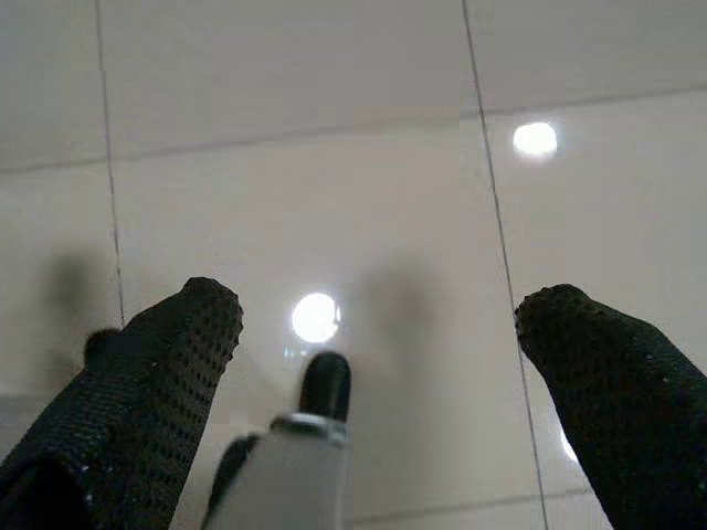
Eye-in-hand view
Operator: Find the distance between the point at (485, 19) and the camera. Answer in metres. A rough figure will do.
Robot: 0.68
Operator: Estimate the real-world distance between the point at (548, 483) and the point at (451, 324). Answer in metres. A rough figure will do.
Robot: 0.25
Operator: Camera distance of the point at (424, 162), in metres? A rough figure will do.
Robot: 0.66
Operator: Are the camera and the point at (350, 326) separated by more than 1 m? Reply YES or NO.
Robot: NO
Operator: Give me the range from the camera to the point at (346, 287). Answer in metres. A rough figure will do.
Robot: 0.64
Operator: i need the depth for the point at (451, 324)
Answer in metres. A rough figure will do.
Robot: 0.64
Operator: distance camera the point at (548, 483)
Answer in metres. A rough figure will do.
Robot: 0.62
